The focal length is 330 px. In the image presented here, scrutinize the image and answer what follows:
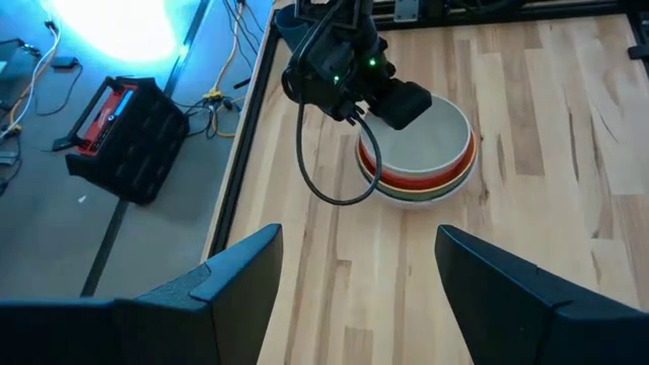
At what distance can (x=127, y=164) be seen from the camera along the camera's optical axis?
150.9 centimetres

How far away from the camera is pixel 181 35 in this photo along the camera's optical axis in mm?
2308

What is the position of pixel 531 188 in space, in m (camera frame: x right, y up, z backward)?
(0.341, -0.003, -0.544)

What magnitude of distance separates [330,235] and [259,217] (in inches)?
5.53

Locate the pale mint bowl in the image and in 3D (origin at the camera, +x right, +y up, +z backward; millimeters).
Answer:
(425, 143), at (149, 65, -498)

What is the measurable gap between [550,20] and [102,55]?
2.784m

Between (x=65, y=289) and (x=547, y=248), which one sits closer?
(x=547, y=248)

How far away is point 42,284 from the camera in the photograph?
5.367 ft

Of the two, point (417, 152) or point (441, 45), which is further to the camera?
point (441, 45)

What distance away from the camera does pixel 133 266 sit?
158.7 centimetres

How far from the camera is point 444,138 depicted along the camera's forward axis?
493 mm

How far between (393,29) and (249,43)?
5.191 ft

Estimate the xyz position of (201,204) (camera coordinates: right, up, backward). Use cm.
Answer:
(-63.8, -9.2, -165.7)

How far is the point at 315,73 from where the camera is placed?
36.6 centimetres

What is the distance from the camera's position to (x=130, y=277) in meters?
1.562

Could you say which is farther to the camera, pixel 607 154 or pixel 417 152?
pixel 607 154

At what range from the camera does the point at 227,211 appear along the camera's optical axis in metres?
0.619

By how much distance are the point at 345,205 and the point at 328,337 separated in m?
0.215
